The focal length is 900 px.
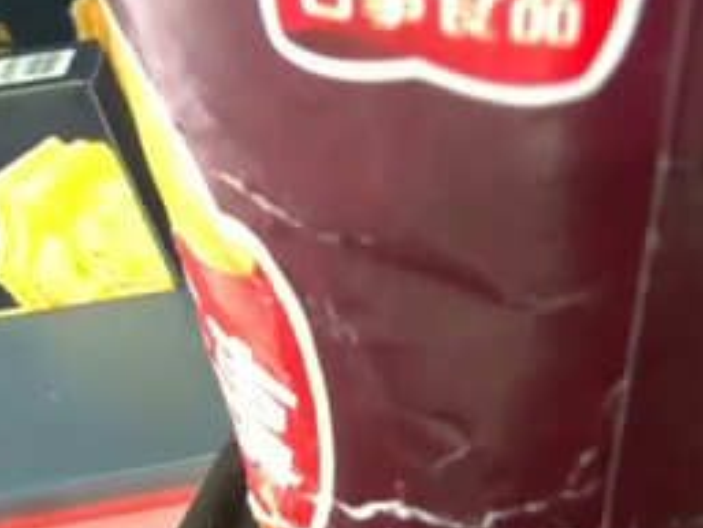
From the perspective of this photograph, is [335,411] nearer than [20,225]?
Yes

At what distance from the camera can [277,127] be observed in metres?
0.042

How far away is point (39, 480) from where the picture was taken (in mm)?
334

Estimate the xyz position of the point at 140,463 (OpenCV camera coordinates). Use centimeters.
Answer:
(-7.6, 7.3, 33.0)

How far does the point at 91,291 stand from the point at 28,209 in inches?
1.82

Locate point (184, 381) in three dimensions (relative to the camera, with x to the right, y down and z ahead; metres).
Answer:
(-0.064, 0.047, 0.358)

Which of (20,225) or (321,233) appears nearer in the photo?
(321,233)

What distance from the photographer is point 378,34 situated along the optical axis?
0.125 ft

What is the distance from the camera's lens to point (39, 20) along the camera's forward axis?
18.87 inches

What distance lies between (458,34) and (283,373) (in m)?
0.023

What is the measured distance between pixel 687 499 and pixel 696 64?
2.5cm

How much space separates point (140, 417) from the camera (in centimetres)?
34.8

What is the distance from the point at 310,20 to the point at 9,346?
0.382 metres

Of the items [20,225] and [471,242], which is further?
[20,225]

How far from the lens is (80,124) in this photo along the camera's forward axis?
34.1cm

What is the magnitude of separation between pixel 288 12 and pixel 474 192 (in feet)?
0.036

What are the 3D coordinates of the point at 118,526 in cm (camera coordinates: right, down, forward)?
(-8.3, 9.5, 32.5)

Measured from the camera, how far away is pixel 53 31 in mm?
482

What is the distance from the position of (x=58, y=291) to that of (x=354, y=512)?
36.0cm

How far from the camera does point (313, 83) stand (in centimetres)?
4.0

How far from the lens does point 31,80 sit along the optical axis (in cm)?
33.5
